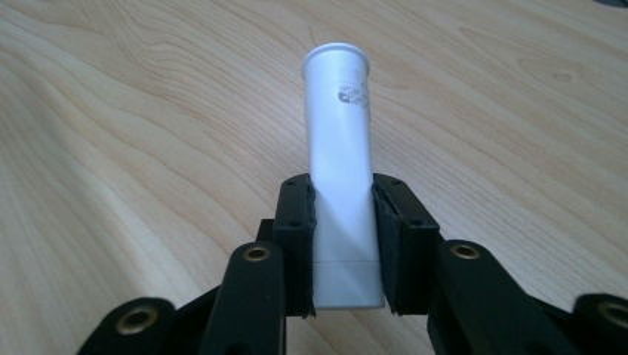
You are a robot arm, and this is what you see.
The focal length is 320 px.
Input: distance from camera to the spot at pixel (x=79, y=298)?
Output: ~0.132 m
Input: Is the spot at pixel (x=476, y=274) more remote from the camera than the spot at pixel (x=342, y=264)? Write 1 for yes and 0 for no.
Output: 0
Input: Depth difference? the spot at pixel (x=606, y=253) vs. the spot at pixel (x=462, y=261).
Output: ~0.064 m
